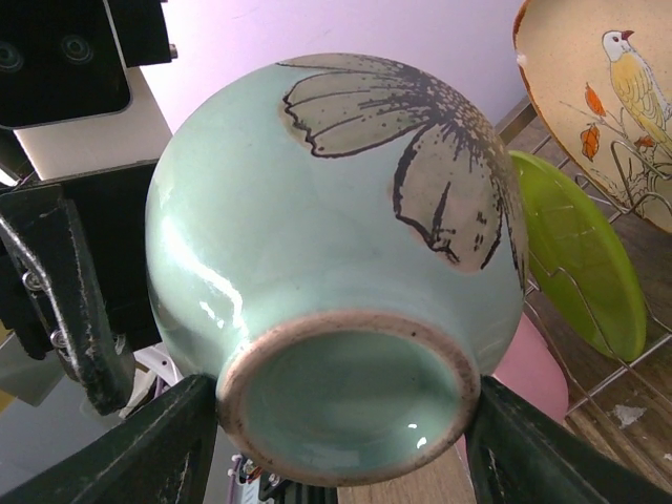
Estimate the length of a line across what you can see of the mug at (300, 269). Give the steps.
Physical size ~ 8.8 cm
Endpoints: (148, 269), (525, 269)
Apparent size = 525 - 148 = 377 px
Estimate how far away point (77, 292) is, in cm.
9.5
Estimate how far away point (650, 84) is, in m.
0.23
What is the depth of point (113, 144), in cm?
14.4
